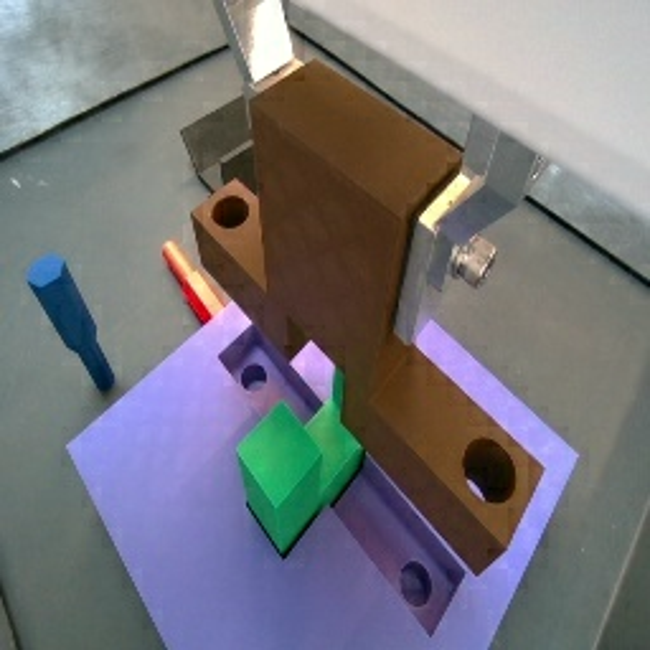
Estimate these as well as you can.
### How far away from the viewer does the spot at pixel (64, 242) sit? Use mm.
401 millimeters.

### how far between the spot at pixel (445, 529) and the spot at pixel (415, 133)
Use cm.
11.7 centimeters.

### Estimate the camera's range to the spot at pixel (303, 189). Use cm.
13.1 centimeters.

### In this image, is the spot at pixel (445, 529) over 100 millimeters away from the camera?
Yes.

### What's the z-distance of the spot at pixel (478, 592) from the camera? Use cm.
21.5 centimeters.

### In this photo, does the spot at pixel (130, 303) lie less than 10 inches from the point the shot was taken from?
No.

